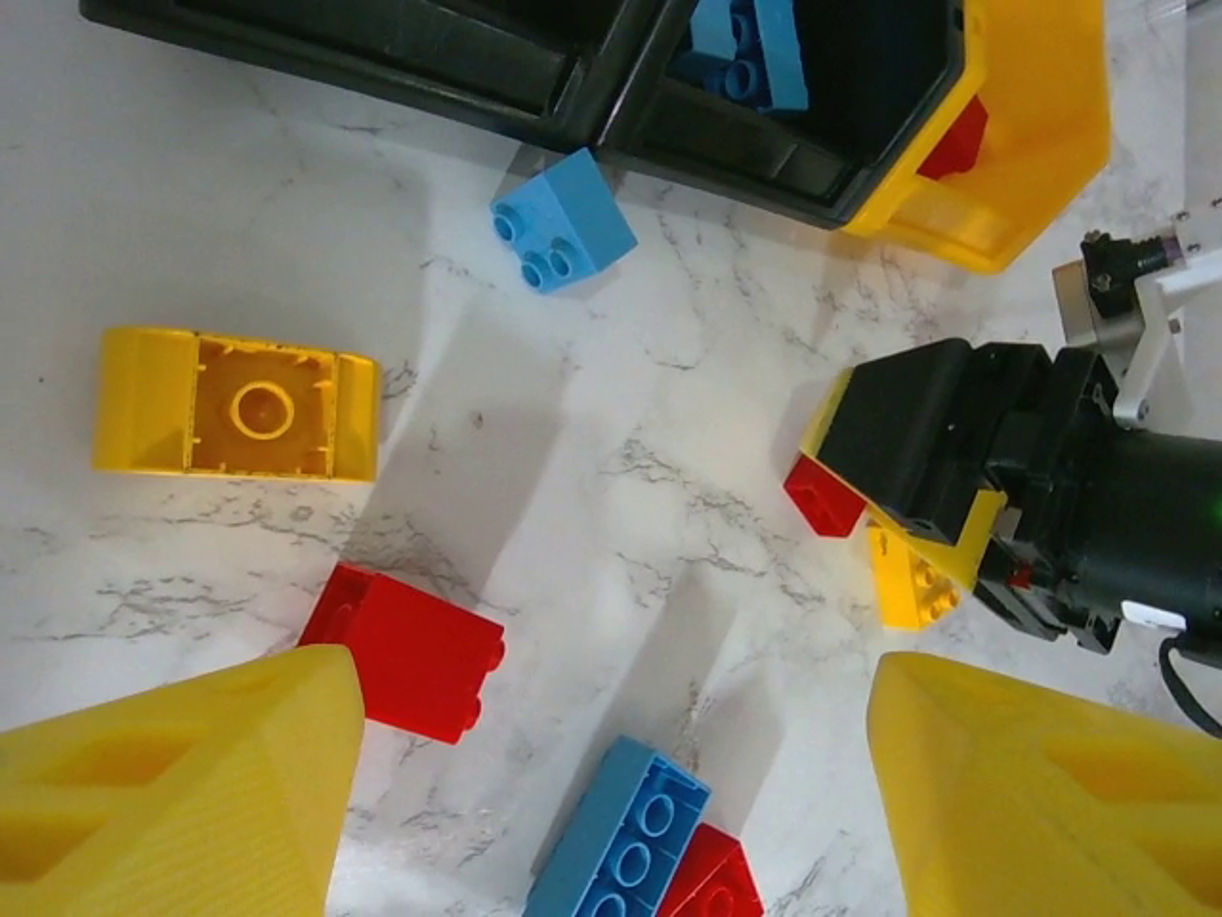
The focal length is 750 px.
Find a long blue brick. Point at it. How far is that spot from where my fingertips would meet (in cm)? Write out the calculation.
Where the fingertips would meet: pixel (616, 688), depth ≈ 9.5 cm
Long blue brick: pixel (621, 831), depth ≈ 23.3 cm
Forward = object depth - fingertip depth = 23.3 - 9.5 = 13.8 cm
Right of the fingertips ≈ 0.3 cm
Down from the fingertips ≈ 8.8 cm
Total distance = √(forward² + right² + down²) = √(13.8² + 0.3² + 8.8²) = 16.4 cm
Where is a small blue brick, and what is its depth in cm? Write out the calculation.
Pixel: (562, 220)
Opposite edges: (533, 176), (594, 275)
Apparent span = √((594 - 533)² + (275 - 176)²) = 116 px
Actual span ≈ 3.2 cm
Distance = focal length · actual span / apparent span = 750 · 3.2 / 116 = 20.7 cm
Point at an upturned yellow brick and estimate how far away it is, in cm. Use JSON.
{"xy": [239, 402], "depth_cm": 16.8}
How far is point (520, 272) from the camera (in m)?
0.233
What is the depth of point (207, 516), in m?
0.182
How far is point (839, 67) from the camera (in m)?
0.275
